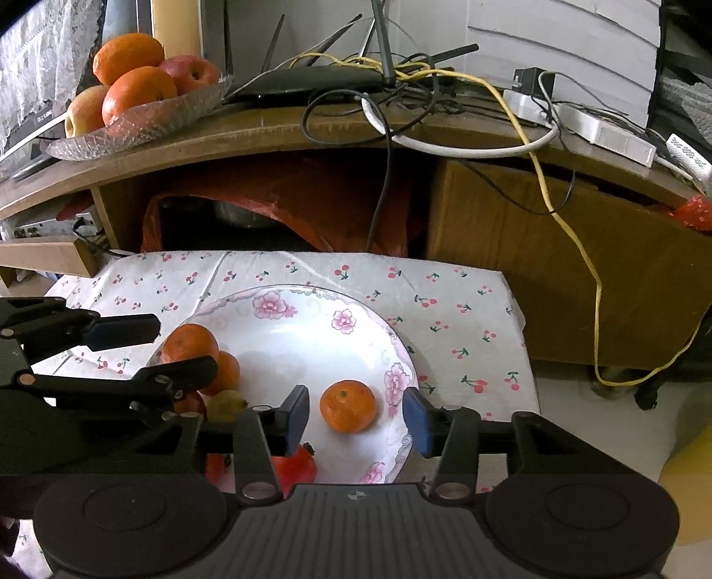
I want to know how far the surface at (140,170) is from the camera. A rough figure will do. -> It's roughly 0.26 m from the lens.
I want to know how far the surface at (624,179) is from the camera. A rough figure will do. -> It's roughly 0.22 m from the lens.
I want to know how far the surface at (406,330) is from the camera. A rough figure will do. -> It's roughly 0.25 m from the lens.
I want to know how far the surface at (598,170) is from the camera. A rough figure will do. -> It's roughly 0.23 m from the lens.
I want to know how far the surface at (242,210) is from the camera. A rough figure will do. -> It's roughly 0.39 m from the lens.
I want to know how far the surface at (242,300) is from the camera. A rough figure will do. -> It's roughly 0.24 m from the lens.
